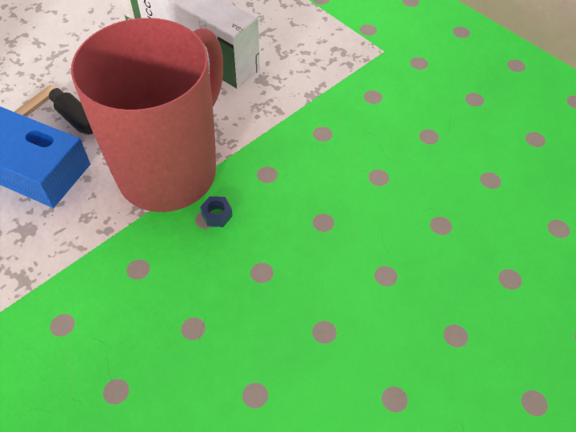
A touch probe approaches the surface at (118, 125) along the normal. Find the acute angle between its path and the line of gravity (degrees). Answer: 90
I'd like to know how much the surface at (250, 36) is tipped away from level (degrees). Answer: 90
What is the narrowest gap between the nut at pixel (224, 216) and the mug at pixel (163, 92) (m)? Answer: 0.008
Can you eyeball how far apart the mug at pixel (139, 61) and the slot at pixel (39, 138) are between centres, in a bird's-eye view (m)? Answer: 0.087
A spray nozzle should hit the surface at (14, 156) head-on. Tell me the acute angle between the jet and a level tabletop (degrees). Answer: 90
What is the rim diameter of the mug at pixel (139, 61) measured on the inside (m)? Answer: 0.079
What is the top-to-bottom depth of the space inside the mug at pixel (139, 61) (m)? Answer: 0.106
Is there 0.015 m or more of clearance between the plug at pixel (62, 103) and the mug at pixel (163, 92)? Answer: Yes.
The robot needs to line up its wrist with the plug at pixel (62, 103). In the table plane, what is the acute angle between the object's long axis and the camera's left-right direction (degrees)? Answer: 45
